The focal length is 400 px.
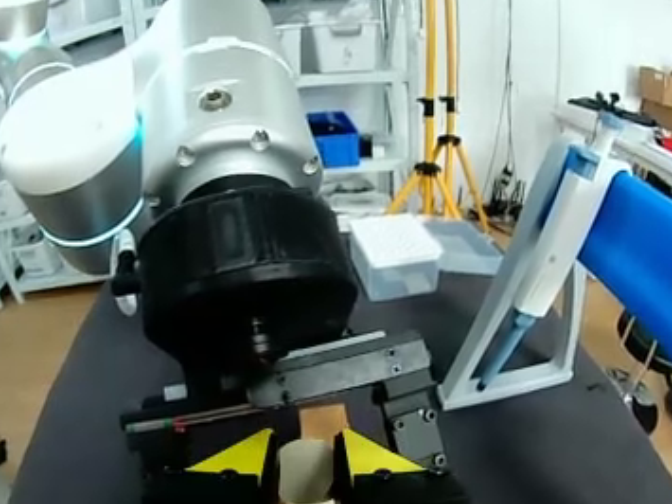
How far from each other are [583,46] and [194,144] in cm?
304.3

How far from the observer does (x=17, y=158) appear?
176mm

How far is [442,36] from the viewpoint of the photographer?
1.977 metres

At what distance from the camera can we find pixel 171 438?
0.143 metres

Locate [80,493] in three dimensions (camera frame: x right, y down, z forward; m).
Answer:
(-0.252, 0.234, 0.281)

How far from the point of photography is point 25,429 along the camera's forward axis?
1119 millimetres

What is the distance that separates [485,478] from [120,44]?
2.270 meters

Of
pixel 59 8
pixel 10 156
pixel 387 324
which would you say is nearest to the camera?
pixel 10 156

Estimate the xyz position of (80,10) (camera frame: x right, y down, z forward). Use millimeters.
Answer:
(-1092, -1114, 1262)

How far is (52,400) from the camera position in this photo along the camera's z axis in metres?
0.383

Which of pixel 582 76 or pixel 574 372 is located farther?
pixel 582 76

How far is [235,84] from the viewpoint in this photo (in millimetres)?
179

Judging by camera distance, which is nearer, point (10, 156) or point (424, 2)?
point (10, 156)

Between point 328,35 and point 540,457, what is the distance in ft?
5.260

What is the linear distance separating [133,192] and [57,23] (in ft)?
5.983

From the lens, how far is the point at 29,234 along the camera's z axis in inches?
77.19

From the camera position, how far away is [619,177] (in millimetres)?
205
